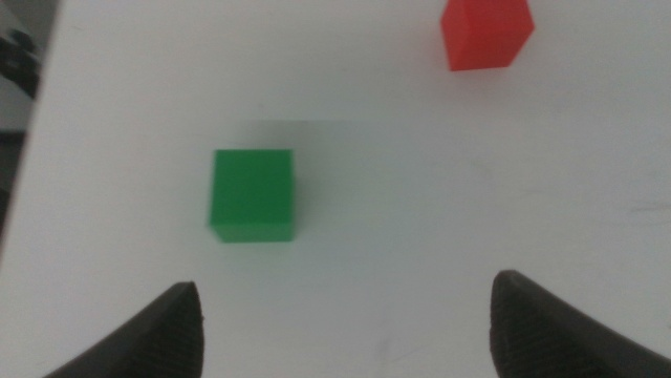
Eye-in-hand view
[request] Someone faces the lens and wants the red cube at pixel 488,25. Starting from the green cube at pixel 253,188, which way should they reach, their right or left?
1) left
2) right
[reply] 1
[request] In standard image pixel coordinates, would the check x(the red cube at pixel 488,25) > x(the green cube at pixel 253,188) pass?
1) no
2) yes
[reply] 2
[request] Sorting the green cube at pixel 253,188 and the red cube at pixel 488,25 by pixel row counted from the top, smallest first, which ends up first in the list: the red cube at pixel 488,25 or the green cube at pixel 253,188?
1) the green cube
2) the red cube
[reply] 2
